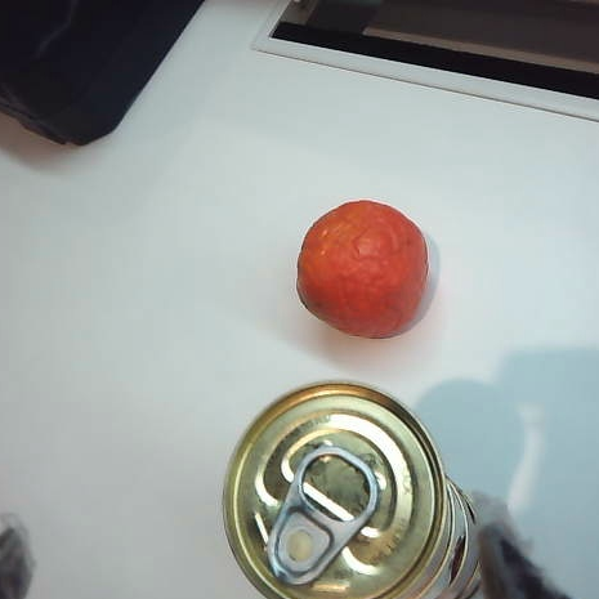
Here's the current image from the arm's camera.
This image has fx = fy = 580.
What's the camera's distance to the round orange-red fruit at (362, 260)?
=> 292 millimetres
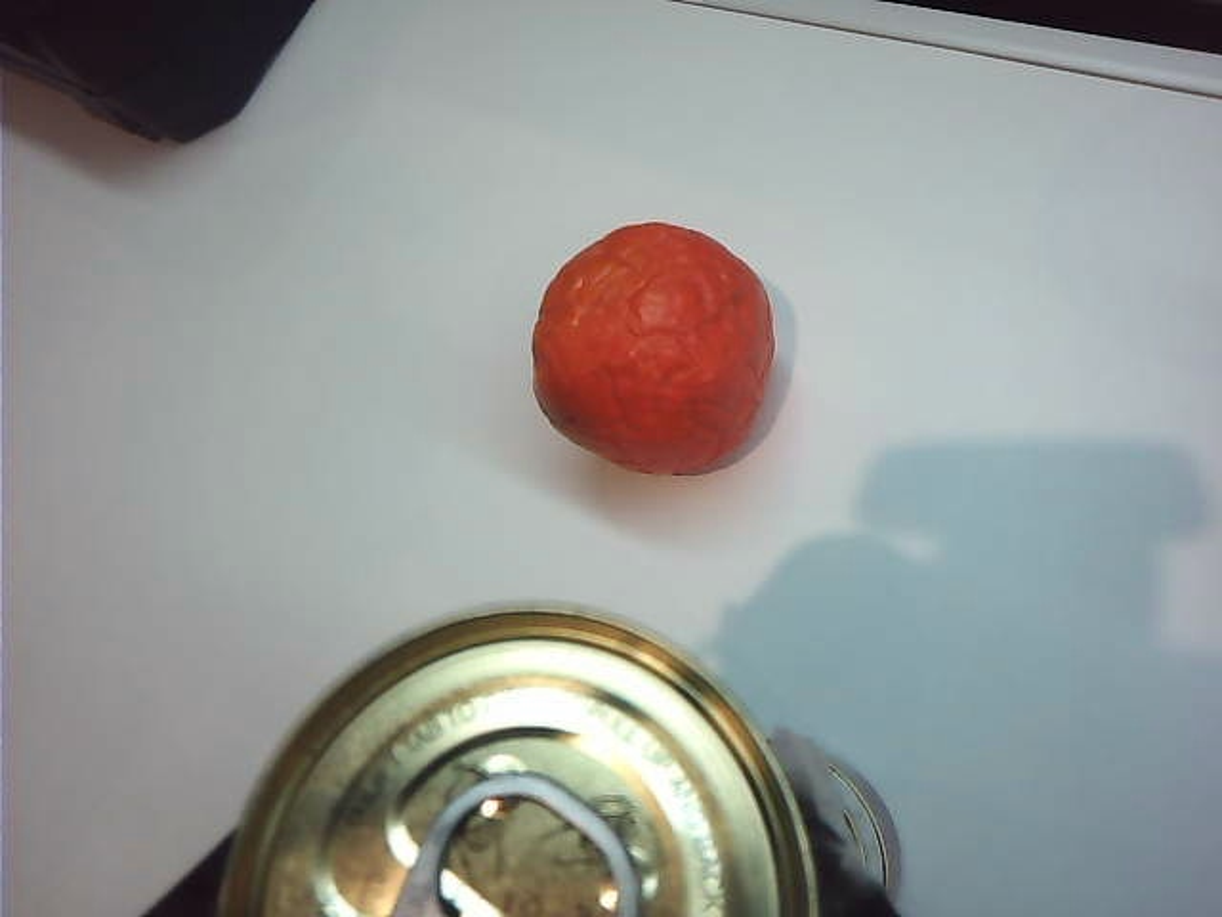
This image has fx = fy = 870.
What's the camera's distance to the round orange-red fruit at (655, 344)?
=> 230 millimetres
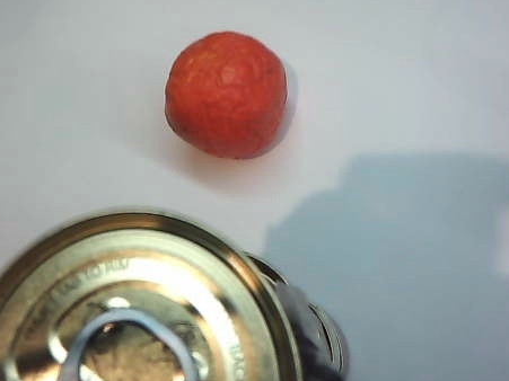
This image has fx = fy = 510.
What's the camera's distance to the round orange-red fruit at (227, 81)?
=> 274 millimetres
